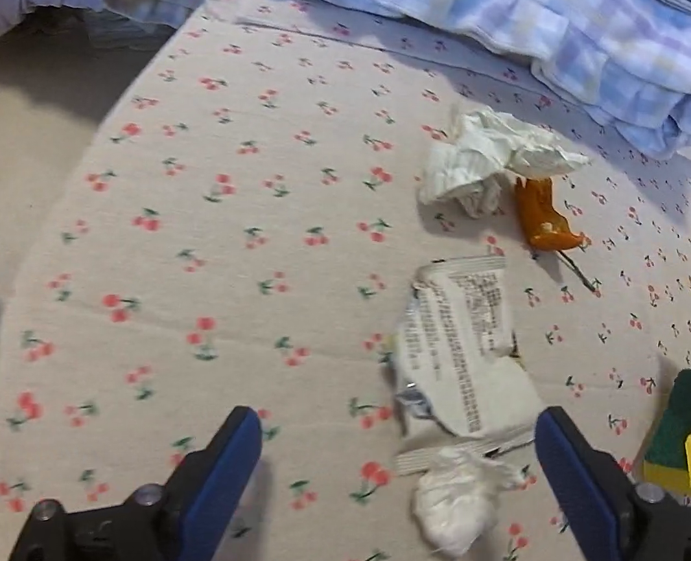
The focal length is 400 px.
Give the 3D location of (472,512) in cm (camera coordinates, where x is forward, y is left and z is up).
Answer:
(13.3, -4.8, -9.2)

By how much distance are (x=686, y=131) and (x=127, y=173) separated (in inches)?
17.22

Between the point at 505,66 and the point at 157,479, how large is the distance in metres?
0.385

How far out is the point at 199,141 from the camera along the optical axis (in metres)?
0.206

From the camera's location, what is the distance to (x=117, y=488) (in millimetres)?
122

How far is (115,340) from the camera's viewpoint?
0.149 metres

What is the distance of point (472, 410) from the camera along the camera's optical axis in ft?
0.527

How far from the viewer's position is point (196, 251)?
0.579ft

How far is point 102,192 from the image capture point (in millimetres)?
179

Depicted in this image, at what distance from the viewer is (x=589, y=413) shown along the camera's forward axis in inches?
7.14

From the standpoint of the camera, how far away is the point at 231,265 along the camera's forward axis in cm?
17.7

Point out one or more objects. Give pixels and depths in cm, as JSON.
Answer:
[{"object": "crumpled tissue", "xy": [456, 502], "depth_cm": 13.6}, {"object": "white paper wad", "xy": [487, 159], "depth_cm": 18.6}]

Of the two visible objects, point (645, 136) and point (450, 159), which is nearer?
point (450, 159)

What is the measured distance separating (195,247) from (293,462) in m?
0.105

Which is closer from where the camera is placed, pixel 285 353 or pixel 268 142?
pixel 285 353

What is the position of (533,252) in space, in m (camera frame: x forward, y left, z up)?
(0.224, -0.114, 0.018)

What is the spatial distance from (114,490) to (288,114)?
0.218m

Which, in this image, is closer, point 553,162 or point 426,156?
point 553,162
